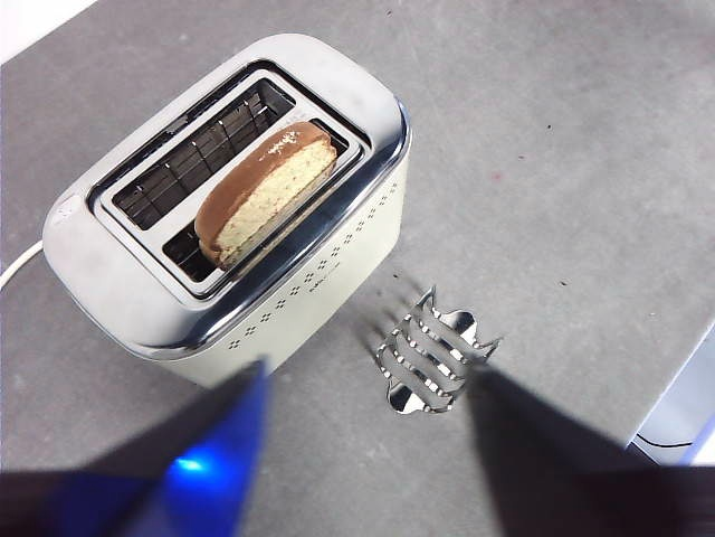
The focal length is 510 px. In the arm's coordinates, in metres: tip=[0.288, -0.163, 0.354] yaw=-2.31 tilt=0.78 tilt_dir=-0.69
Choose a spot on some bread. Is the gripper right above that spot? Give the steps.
Bread: pixel (296, 157)
Spot straight below the gripper: (387, 461)
Gap right in the picture ≈ -0.046 m
Gap up in the picture ≈ 0.153 m
Picture right, in the arm's axes = (cos(yaw), sin(yaw)) = (cos(-2.31), sin(-2.31)) = (-0.674, -0.739)
Picture up, in the arm's axes = (-sin(yaw), cos(yaw)) = (0.739, -0.674)
Move = gap right × picture right + gap up × picture up = -0.046 × (-0.674, -0.739) + 0.153 × (0.739, -0.674) = (0.144, -0.069) m
New position = tip + move = (0.288, -0.163) + (0.144, -0.069) = (0.432, -0.232) m
Length of the move = √(0.144² + (-0.069)²) = 0.160 m
Lined up (within 0.02 m)? 0.160 ≥ 0.02, so no
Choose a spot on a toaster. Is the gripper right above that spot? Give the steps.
Toaster: pixel (120, 241)
Spot straight below the gripper: (387, 461)
Gap right in the picture ≈ -0.167 m
Gap up in the picture ≈ 0.122 m
Picture right, in the arm's axes = (cos(yaw), sin(yaw)) = (cos(-2.31), sin(-2.31)) = (-0.674, -0.739)
Picture up, in the arm's axes = (-sin(yaw), cos(yaw)) = (0.739, -0.674)
Move = gap right × picture right + gap up × picture up = -0.167 × (-0.674, -0.739) + 0.122 × (0.739, -0.674) = (0.203, 0.041) m
New position = tip + move = (0.288, -0.163) + (0.203, 0.041) = (0.491, -0.122) m
Length of the move = √(0.203² + 0.041²) = 0.207 m
Lined up (within 0.02 m)? 0.207 ≥ 0.02, so no
